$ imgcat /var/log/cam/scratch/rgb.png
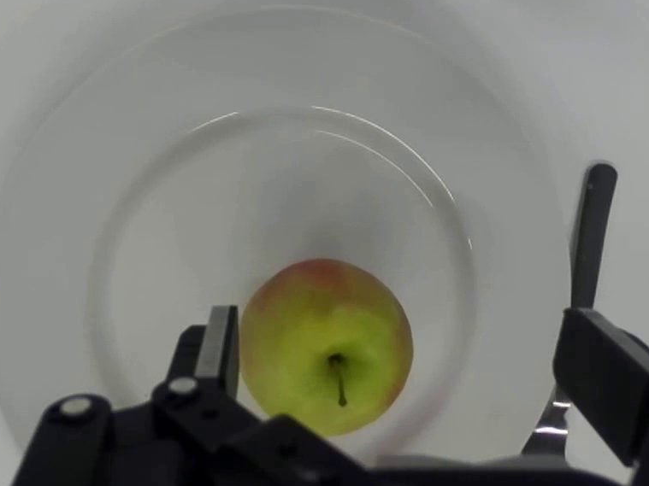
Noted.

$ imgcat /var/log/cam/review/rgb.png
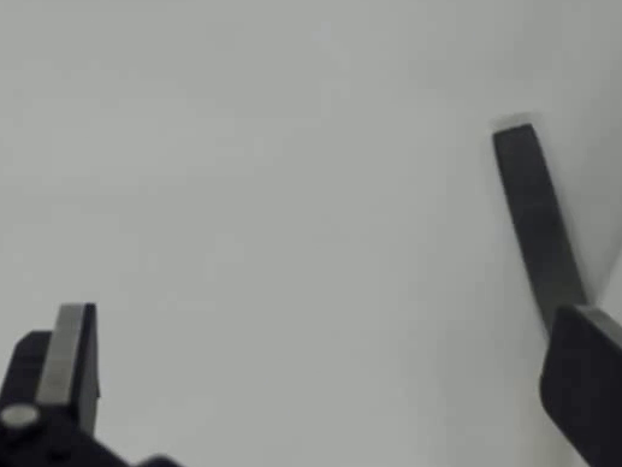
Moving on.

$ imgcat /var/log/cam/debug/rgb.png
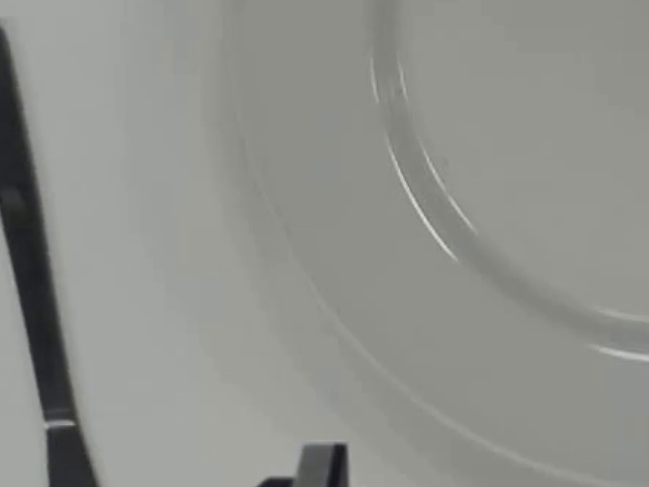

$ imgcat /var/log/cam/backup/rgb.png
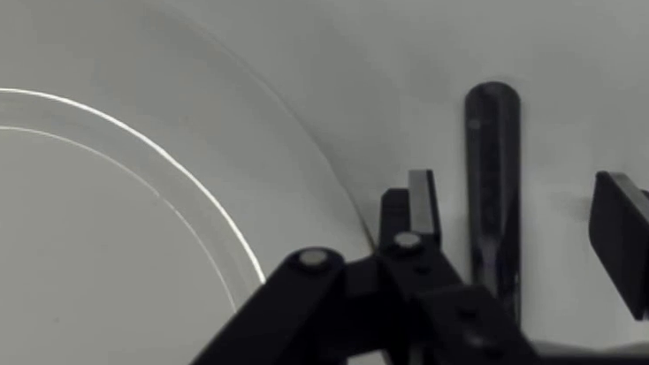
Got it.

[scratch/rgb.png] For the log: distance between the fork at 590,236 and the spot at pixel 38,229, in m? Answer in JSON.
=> {"answer_m": 0.263}
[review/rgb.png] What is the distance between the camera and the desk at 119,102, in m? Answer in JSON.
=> {"answer_m": 0.232}
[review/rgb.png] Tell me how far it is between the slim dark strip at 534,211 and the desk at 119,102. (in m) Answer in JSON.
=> {"answer_m": 0.115}
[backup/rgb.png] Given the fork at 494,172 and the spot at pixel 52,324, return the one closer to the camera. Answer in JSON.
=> {"answer": "fork at 494,172"}
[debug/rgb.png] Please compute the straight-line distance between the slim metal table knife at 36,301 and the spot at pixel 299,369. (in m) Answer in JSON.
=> {"answer_m": 0.079}
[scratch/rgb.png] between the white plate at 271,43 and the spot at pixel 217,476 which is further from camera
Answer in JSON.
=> {"answer": "white plate at 271,43"}
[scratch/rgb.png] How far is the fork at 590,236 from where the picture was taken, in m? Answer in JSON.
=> {"answer_m": 0.306}
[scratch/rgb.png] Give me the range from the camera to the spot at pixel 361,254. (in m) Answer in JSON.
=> {"answer_m": 0.277}
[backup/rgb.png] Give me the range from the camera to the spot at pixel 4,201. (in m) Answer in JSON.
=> {"answer_m": 0.197}
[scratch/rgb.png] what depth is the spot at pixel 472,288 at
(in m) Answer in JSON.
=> {"answer_m": 0.289}
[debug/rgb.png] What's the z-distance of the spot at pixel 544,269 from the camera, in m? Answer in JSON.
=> {"answer_m": 0.294}
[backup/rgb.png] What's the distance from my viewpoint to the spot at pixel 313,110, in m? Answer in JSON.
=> {"answer_m": 0.178}
